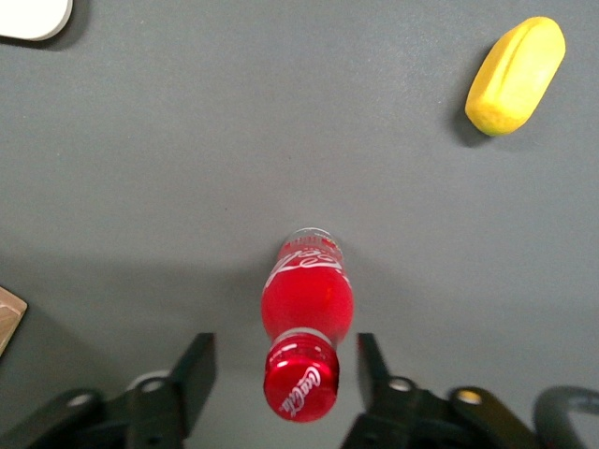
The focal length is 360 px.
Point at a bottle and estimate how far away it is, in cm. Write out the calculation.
Pixel: (306, 296)
Edge pixels: (264, 325), (350, 325)
Apparent span = 350 - 264 = 86 px
Physical span: about 4.4 cm
Distance = focal length * physical span / apparent span = 360 * 4.4 / 86 = 18.4 cm
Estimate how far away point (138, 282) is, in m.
0.31
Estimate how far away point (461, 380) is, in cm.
31.9
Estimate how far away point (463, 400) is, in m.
0.10
